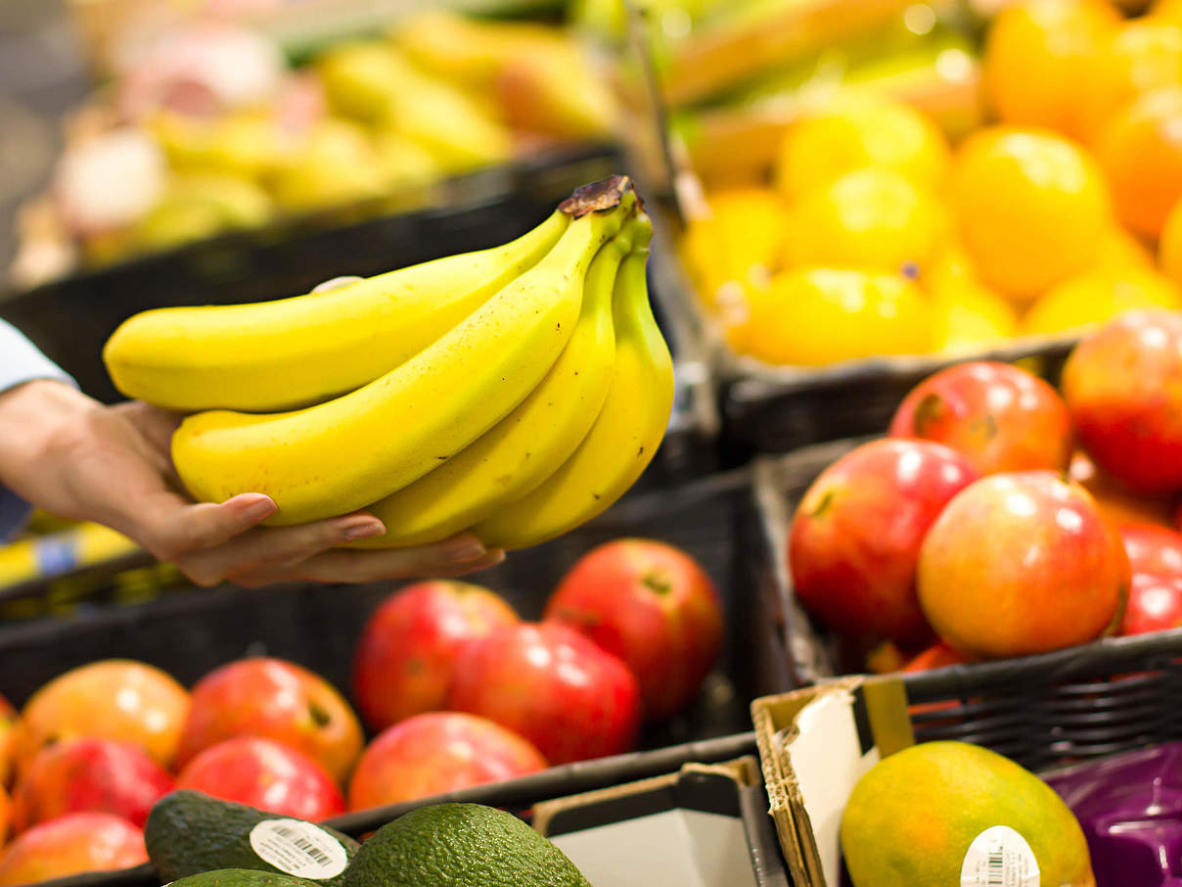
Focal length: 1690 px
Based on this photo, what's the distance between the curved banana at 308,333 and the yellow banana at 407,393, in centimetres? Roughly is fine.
Best guess: 5cm.
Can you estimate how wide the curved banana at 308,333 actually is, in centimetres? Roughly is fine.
Something like 4cm.
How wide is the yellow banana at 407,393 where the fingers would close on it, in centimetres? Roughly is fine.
Something like 4cm.
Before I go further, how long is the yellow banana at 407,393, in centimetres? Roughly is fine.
That's around 19cm.
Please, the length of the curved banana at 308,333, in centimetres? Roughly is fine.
Probably 18cm.
